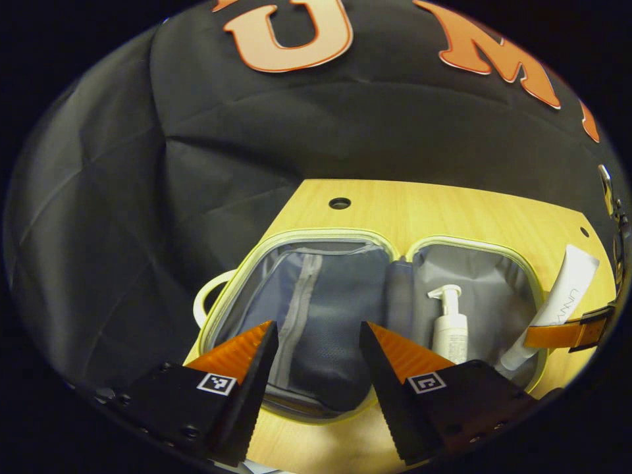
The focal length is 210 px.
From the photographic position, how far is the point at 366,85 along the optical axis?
331 mm

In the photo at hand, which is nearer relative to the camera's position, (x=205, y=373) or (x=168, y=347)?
(x=205, y=373)

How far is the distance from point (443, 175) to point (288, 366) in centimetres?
59.8

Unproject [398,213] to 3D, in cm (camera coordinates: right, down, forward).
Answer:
(19.5, -6.3, 46.8)

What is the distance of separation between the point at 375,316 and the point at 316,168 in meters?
0.50

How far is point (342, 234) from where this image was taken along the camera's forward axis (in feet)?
1.11

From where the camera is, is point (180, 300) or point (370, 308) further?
point (180, 300)

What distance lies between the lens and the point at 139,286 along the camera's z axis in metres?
0.49

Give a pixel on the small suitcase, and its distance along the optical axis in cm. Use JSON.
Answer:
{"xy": [357, 316], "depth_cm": 24.7}

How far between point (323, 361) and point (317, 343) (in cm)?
2.8

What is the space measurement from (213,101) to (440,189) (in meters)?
0.71

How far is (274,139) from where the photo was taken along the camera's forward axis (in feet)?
1.73

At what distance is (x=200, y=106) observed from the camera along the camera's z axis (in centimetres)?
43.8

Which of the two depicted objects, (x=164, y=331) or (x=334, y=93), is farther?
(x=164, y=331)

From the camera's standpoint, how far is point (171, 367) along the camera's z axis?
6.1 cm

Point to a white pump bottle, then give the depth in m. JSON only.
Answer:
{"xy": [450, 325], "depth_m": 0.186}

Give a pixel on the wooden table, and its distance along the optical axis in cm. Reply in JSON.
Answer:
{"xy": [422, 204], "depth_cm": 47.4}

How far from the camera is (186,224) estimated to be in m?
0.67

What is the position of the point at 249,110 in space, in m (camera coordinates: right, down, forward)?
(-0.177, -0.384, 0.450)

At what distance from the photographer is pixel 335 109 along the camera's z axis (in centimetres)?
41.3
